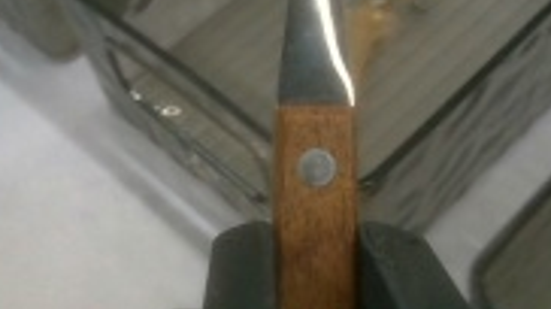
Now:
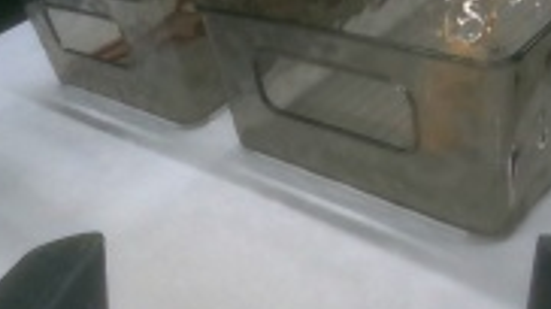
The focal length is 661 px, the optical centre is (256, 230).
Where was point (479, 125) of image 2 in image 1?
hidden
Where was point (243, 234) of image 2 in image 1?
[95, 238]
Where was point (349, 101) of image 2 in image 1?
[238, 59]
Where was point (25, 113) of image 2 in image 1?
out of view
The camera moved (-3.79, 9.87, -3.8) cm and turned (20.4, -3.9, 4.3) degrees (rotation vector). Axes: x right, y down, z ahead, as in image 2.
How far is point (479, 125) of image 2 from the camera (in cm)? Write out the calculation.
Same point in image 1: hidden, so can't triangulate
Estimated depth ≈ 22.0 cm
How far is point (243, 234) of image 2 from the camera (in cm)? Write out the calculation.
Same point in image 1: (95, 238)
Lens distortion: small
With the camera's turn undone = (95, 238) rotated by (-20.4, 3.9, -4.3) degrees = (143, 494)
Shift in y = 494 - 234 = 260 px
Pixels from centre = 494 - 230 = 264 px
Depth = (focal length · move down - pixels from centre · move ahead) / shift = (661 · 9.87 - 264 · (-3.8)) / 260 = (6524.07 - (-1003.2)) / 260 = 7527.27 / 260 = 29.0 cm
